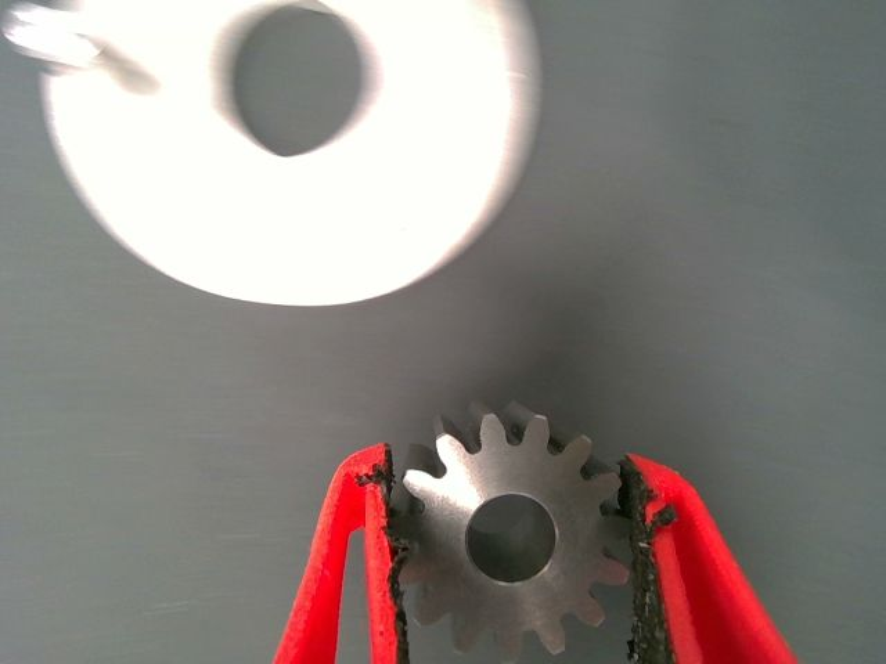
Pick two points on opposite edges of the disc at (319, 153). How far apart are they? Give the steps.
Actual size ≈ 14.2 cm
Edges: (58, 153), (521, 153)
Size in the image = 521 - 58 = 463 px
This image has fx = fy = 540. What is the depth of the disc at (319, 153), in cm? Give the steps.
Distance from the camera = focal length · actual size / size in the image = 540 · 14.2 / 463 = 16.6 cm
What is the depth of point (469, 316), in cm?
16.8
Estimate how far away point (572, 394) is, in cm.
16.8
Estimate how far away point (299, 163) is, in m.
0.161
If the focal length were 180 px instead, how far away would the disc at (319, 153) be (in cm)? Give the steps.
Distance from the camera = focal length · actual size / size in the image = 180 · 14.2 / 463 = 5.5 cm
